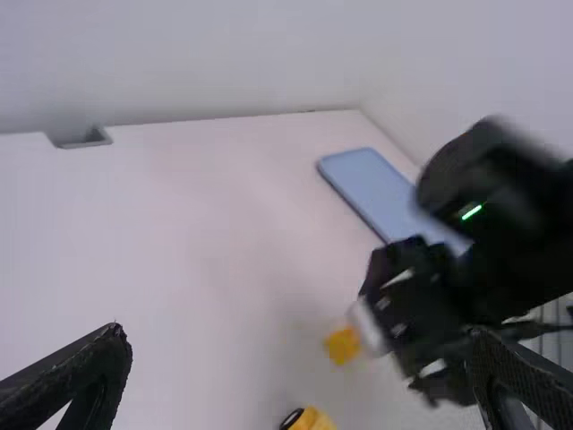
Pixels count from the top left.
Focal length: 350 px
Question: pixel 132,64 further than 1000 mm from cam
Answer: No.

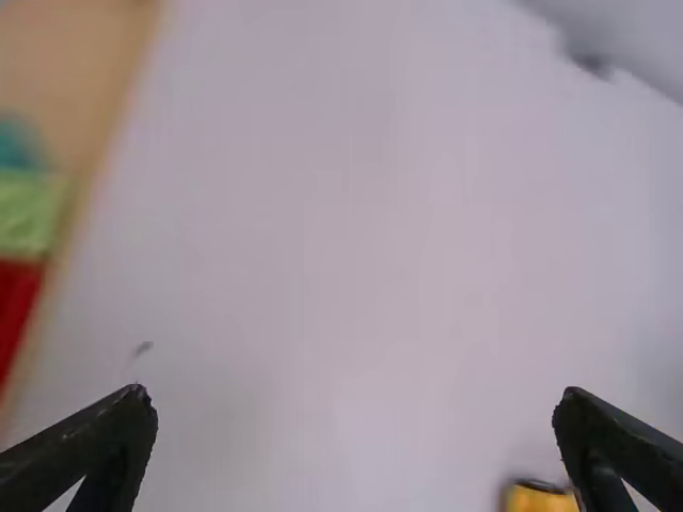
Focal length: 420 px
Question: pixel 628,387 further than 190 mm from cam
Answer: Yes.

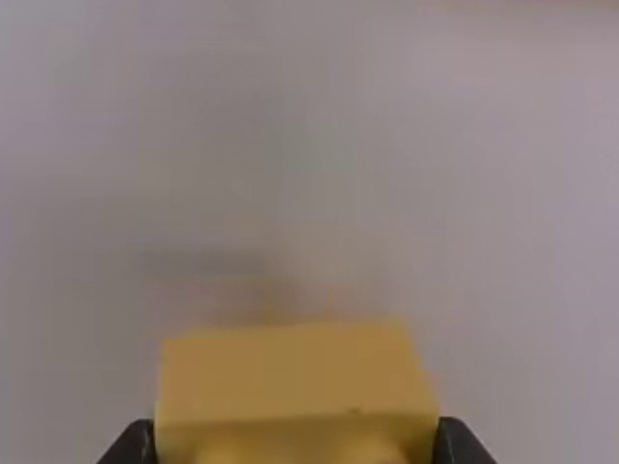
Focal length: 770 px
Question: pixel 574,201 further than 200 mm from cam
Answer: No.

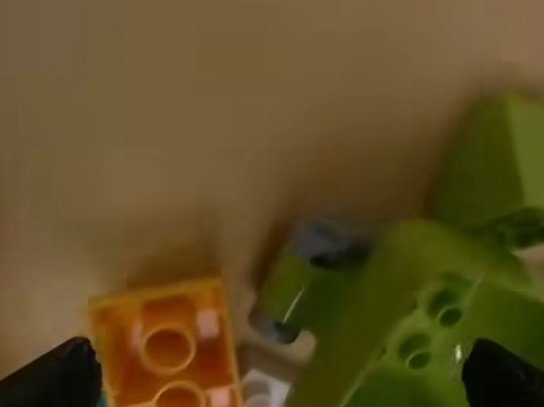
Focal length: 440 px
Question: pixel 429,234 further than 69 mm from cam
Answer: Yes.

